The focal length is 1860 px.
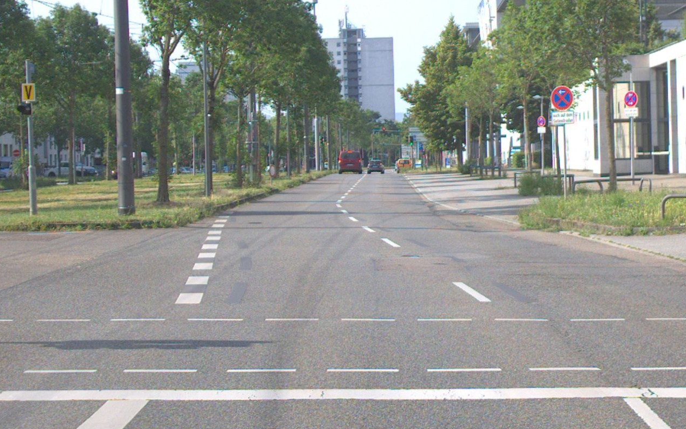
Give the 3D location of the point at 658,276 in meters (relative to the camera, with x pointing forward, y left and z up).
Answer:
(23.95, -4.07, -0.80)

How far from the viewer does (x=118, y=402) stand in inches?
458

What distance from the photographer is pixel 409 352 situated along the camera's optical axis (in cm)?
1461

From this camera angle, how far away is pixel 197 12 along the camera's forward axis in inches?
1924

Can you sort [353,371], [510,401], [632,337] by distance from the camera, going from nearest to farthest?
[510,401] < [353,371] < [632,337]

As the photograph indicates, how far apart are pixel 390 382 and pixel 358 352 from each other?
2012 millimetres

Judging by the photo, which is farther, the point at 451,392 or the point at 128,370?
the point at 128,370

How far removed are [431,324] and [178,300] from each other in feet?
12.6

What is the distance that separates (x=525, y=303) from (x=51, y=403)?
8751 mm

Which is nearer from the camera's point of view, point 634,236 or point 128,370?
point 128,370

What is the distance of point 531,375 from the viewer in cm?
1296

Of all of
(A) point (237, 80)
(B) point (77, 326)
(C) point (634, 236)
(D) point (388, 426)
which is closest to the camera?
(D) point (388, 426)

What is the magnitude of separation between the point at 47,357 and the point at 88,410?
9.84 feet

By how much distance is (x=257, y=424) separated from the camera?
1070 centimetres

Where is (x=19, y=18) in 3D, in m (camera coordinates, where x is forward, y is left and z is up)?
(75.20, 13.04, 7.88)

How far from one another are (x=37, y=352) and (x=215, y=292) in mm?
6315

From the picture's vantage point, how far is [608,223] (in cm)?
3635

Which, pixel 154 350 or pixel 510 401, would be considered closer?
pixel 510 401

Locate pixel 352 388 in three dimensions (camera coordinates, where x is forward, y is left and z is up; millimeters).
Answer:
(12241, -61, -1134)

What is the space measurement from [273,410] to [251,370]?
2.03 meters

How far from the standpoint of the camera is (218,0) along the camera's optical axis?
154 ft

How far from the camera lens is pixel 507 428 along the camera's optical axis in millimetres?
10511

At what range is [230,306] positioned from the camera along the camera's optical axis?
1911 cm
